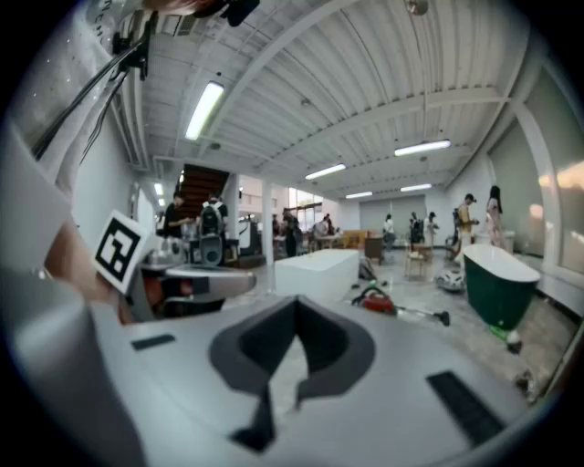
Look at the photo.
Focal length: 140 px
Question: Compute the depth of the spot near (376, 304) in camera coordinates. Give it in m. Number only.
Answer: 0.85

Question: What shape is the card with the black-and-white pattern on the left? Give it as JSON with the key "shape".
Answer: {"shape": "square"}

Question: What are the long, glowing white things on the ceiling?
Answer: Fluorescent ceiling lights

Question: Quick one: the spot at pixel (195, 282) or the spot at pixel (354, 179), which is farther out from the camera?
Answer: spot at pixel (354, 179)

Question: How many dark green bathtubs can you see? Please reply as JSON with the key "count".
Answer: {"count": 1}

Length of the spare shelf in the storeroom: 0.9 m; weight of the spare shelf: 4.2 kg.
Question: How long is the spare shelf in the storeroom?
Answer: The spare shelf in the storeroom is 0.9 m long.

